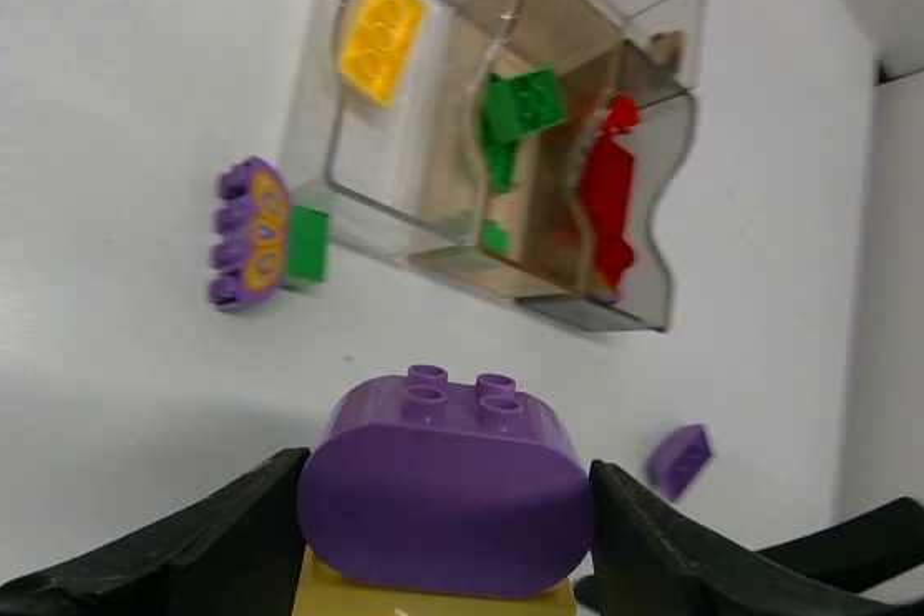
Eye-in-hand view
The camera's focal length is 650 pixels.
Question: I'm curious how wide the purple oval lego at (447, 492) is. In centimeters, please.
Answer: 5.7 cm

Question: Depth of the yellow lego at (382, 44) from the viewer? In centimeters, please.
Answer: 31.9 cm

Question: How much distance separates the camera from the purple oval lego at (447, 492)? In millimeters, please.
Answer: 129 mm

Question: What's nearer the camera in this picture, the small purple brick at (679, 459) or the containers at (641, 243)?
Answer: The containers

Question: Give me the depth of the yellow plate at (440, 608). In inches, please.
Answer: 5.6 in

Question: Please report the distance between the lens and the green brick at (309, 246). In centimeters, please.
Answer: 28.9 cm

